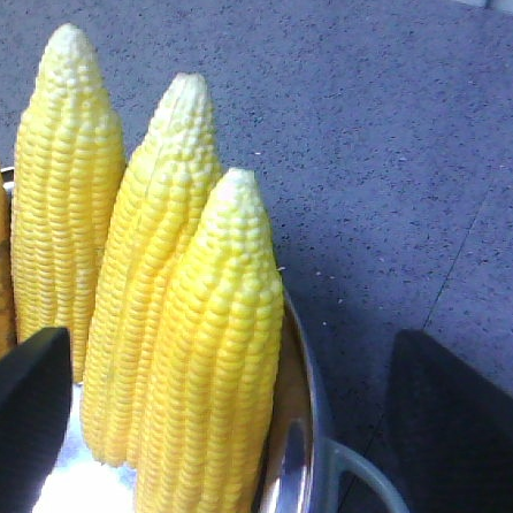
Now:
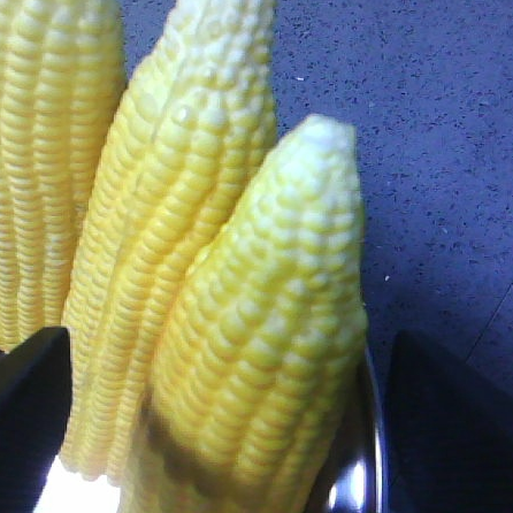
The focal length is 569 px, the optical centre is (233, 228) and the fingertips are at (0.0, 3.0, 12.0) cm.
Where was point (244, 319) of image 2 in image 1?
[206, 285]
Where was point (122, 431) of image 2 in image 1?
[138, 412]
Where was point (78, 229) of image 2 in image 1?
[98, 265]
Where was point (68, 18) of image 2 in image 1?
[89, 128]
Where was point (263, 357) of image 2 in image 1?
[219, 306]
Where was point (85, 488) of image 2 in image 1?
[111, 478]
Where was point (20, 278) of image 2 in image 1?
[57, 307]
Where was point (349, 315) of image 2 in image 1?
[267, 281]
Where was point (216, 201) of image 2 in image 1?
[189, 230]
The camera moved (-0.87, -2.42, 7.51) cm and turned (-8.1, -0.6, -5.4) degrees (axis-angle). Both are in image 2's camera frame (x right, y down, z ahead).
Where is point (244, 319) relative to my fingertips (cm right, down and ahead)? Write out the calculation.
Same point in image 1: (206, 285)
Lens distortion: small
Corrected for the turn = (206, 285) rotated by (8.1, 0.6, 5.4) degrees = (211, 202)
Disparity in y = 202 - 319 = -117 px
Pixels from centre = 202 - 228 = -26 px
Depth = (focal length * move down - pixels from centre * move ahead) / disparity = (569 * (-2.42) - (-26) * 7.51) / (-117) = (-1376.98 - (-195.26)) / (-117) = -1181.72 / (-117) = 10.1 cm
Right of the camera = (x - centre x) * depth / focal length = (244 - 233) * 10.1 / 569 = 0.2 cm
Down from the camera = (y - centre y) * depth / focal length = (319 - 228) * 10.1 / 569 = 1.6 cm
From the fingertips = (right, down, depth) - fingertips = (0.2, 1.6, 10.1) - (0.0, 3.0, 12.0) = (0.2, -1.4, -1.9) cm
Between the fingers? no
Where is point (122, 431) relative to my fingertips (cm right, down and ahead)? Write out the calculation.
Same point in image 1: (138, 412)
Lens distortion: small
Corrected for the turn = (138, 412) rotated by (8.1, 0.6, 5.4) degrees = (135, 317)
Disparity in y = 317 - 431 = -114 px
Pixels from centre = 317 - 228 = 89 px
Depth = (focal length * move down - pixels from centre * move ahead) / disparity = (569 * (-2.42) - 89 * 7.51) / (-114) = (-1376.98 - 668.39) / (-114) = -2045.37 / (-114) = 17.9 cm
Right of the camera = (x - centre x) * depth / focal length = (122 - 233) * 17.9 / 569 = -3.5 cm
Down from the camera = (y - centre y) * depth / focal length = (431 - 228) * 17.9 / 569 = 6.4 cm
From the fingertips = (right, down, depth) - fingertips = (-3.5, 6.4, 17.9) - (0.0, 3.0, 12.0) = (-3.5, 3.4, 5.9) cm
Between the fingers? no
